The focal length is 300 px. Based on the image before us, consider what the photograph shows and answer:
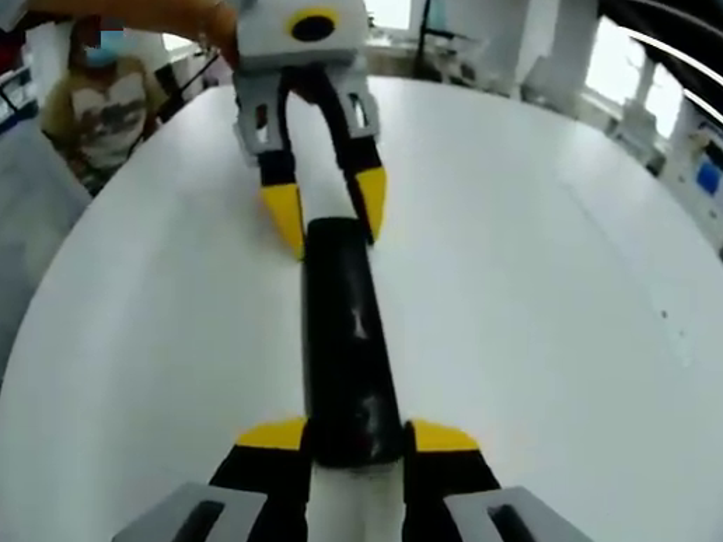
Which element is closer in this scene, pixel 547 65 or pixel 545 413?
pixel 545 413

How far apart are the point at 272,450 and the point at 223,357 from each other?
0.270 feet

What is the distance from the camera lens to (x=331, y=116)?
0.182 meters

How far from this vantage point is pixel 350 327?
0.144 metres

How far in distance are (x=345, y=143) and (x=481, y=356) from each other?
15.6cm

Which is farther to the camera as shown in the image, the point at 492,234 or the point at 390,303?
the point at 492,234

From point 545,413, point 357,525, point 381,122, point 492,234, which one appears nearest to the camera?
point 357,525

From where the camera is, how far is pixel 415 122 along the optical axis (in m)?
0.384

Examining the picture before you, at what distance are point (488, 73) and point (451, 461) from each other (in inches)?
100.73

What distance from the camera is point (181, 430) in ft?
0.370

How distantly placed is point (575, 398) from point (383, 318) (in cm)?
13.3

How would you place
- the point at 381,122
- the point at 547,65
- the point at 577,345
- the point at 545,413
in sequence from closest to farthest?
1. the point at 545,413
2. the point at 577,345
3. the point at 381,122
4. the point at 547,65

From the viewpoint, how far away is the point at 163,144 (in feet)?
1.069

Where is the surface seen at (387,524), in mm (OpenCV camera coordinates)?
(12, 111, 94)

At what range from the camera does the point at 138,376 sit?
0.417 feet

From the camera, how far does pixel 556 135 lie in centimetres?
47.8

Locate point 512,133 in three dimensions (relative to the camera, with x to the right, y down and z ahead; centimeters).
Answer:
(25.2, -23.1, 41.3)

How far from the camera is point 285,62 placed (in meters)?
0.149

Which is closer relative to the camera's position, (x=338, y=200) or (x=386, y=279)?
(x=386, y=279)

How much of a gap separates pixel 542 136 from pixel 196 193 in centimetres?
56.6

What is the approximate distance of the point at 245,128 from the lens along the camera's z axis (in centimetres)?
16.2

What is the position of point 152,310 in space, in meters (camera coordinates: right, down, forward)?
(-0.136, 0.025, 0.157)

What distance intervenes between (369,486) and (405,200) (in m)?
0.210
